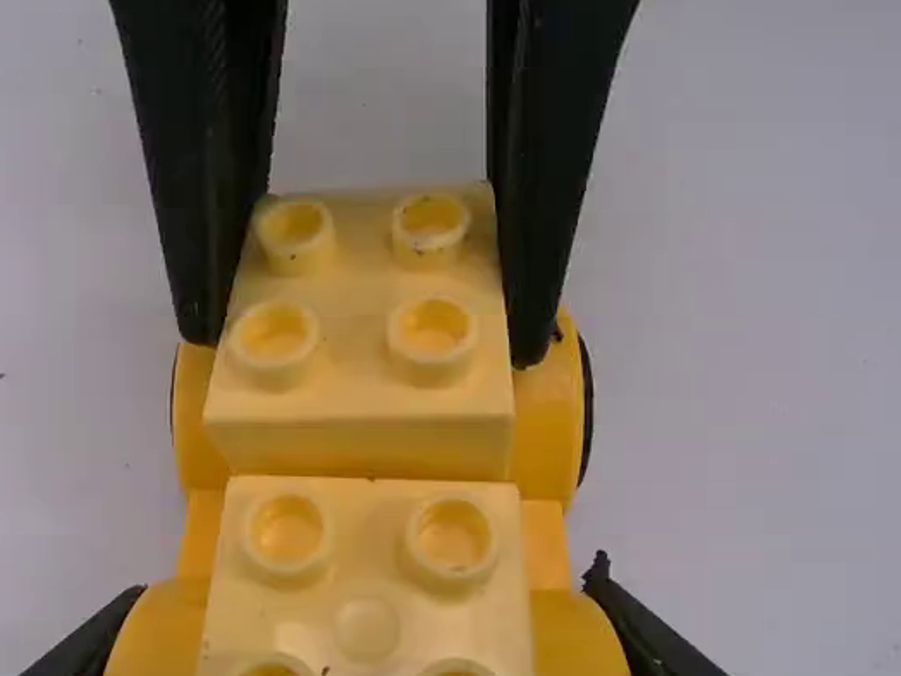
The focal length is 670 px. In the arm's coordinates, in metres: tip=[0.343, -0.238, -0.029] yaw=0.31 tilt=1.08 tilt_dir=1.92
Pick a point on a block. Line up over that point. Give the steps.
Block: at (368, 637)
Where the gripper would land: (368, 620)
Error right in the image ≈ 0.002 m
Error up in the image ≈ -0.010 m
Image right, in the arm's axes = (cos(yaw), sin(yaw)) = (cos(0.31), sin(0.31)) = (0.952, 0.305)
Image up, in the arm's axes = (-sin(yaw), cos(yaw)) = (-0.305, 0.952)
Move = error right · image right + error up · image up = 0.002 · (0.952, 0.305) + (-0.010) · (-0.305, 0.952) = (0.005, -0.009) m
Goal = tip + move = (0.343, -0.238) + (0.005, -0.009) = (0.348, -0.247) m
Length of the move = √(0.005² + (-0.009)²) = 0.010 m
Lined up before moving (within 0.02 m)? 0.010 < 0.02, so yes
